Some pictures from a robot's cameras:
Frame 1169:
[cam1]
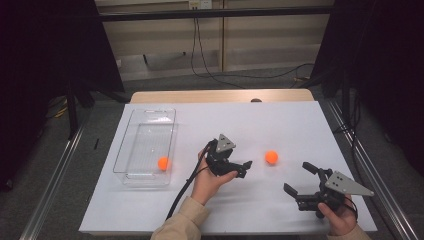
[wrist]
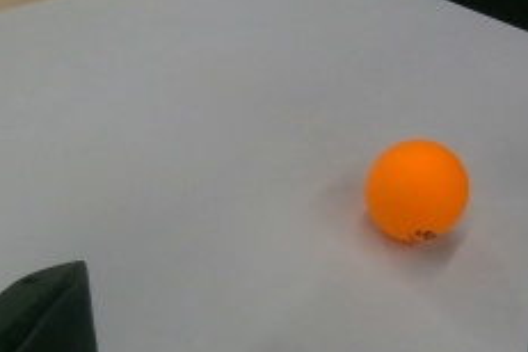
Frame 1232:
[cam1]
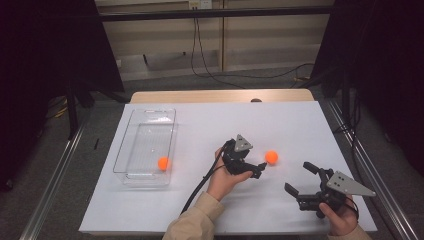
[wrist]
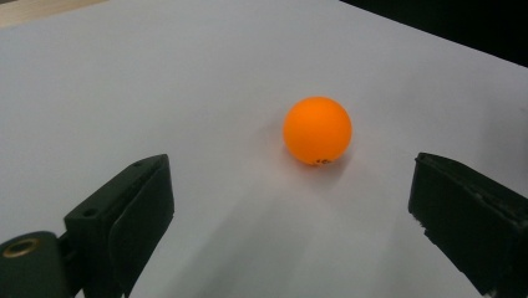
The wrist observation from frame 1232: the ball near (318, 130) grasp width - 38 millimetres.
